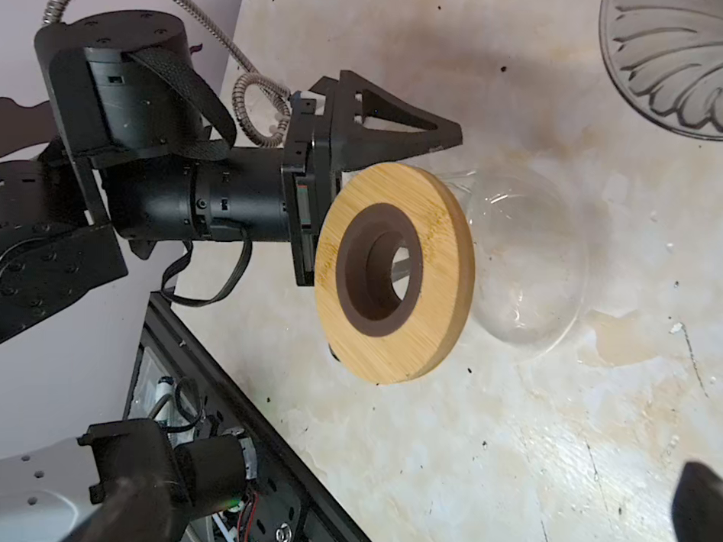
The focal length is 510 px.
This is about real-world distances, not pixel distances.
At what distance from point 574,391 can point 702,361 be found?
0.07 m

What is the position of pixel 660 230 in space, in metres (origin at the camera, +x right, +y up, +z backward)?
(0.163, 0.021, -0.263)

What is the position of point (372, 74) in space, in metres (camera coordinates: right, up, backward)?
(0.010, 0.165, -0.443)

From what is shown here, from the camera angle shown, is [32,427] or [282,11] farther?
[32,427]

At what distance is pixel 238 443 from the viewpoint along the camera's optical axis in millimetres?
529

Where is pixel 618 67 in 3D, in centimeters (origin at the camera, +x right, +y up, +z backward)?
(11.2, 8.3, -20.5)

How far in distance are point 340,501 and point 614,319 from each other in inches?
10.91

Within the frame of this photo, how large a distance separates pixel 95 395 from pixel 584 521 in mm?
695

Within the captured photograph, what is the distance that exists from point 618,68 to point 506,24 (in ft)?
0.52

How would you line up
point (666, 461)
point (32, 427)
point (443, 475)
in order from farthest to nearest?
point (32, 427)
point (443, 475)
point (666, 461)

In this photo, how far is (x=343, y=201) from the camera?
0.900ft

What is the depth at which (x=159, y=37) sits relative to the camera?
0.25 meters

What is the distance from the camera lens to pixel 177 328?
2.297ft

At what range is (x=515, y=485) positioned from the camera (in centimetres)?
33.1

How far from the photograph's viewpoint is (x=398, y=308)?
0.24m

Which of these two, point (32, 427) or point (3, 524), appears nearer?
point (3, 524)

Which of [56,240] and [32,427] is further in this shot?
[32,427]

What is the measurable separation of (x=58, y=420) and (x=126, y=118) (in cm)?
63.2

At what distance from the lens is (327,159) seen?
0.884 feet

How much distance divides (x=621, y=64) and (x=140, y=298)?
2.349ft

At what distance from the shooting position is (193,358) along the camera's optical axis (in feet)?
2.15

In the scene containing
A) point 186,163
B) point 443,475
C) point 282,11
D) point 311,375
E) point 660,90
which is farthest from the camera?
point 282,11

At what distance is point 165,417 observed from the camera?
669 millimetres
